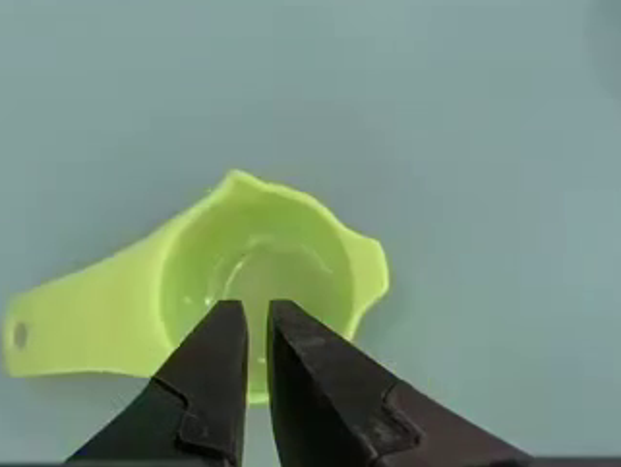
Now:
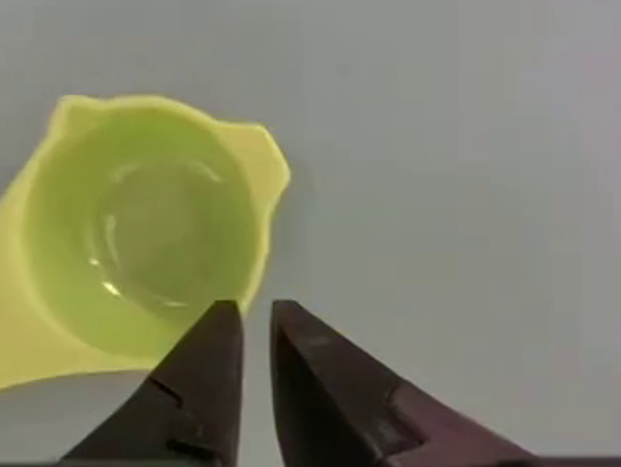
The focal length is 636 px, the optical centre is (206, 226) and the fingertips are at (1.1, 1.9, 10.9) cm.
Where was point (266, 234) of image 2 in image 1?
[356, 322]
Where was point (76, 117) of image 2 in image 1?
[238, 188]
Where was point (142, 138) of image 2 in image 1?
[281, 220]
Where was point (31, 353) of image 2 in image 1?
[134, 353]
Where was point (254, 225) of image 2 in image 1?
[348, 313]
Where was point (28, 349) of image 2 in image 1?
[133, 350]
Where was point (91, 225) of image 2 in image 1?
[218, 273]
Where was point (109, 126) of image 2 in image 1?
[260, 203]
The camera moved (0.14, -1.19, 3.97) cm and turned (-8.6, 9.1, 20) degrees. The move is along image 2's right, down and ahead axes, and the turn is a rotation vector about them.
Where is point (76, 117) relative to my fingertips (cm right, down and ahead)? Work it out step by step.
In image 1: (238, 188)
Lens distortion: small
Without the rotation = (238, 188) rotated by (8.6, -9.1, -20) degrees = (106, 101)
Shift in x = 106 − 76 = 30 px
Pixels from centre = 106 − 206 = -100 px
Depth = (focal length × move right − pixels from centre × move ahead) ÷ shift = (636 × 0.14 − (-100) × 3.97) ÷ 30 = (89.04 − (-397)) ÷ 30 = 486.04 ÷ 30 = 16.2 cm
Right of the camera = (x − centre x) × depth ÷ focal length = (76 − 206) × 16.2 ÷ 636 = -3.3 cm
Down from the camera = (y − centre y) × depth ÷ focal length = (117 − 226) × 16.2 ÷ 636 = -2.8 cm
From the fingertips = (right, down, depth) − fingertips = (-3.3, -2.8, 16.2) − (1.1, 1.9, 10.9) = (-4.4, -4.7, 5.3) cm
Between the fingers? no
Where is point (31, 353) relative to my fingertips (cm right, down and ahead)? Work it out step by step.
In image 1: (134, 353)
Lens distortion: small
Without the rotation = (134, 353) rotated by (8.6, -9.1, -20) degrees = (66, 294)
Shift in y = 294 − 353 = -59 px
Pixels from centre = 294 − 226 = 68 px
Depth = (focal length × move down − pixels from centre × move ahead) ÷ shift = (636 × (-1.19) − 68 × 3.97) ÷ (-59) = (-756.84 − 269.96) ÷ (-59) = -1026.8 ÷ (-59) = 17.4 cm
Right of the camera = (x − centre x) × depth ÷ focal length = (31 − 206) × 17.4 ÷ 636 = -4.8 cm
Down from the camera = (y − centre y) × depth ÷ focal length = (353 − 226) × 17.4 ÷ 636 = 3.5 cm
From the fingertips = (right, down, depth) − fingertips = (-4.8, 3.5, 17.4) − (1.1, 1.9, 10.9) = (-5.9, 1.6, 6.5) cm
Between the fingers? no
